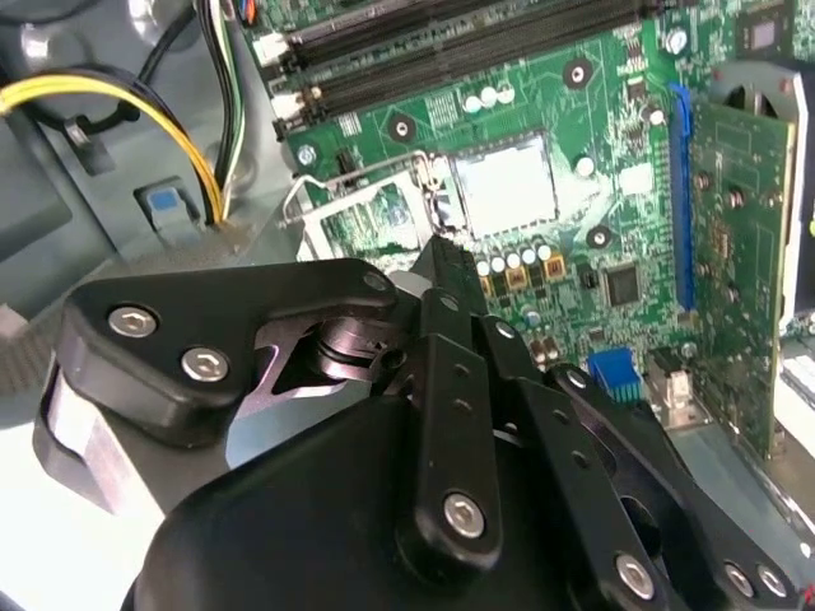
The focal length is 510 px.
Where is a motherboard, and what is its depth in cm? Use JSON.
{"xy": [553, 134], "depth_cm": 21.6}
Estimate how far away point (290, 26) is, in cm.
19.6
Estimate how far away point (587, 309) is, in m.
0.259
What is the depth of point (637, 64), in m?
0.202
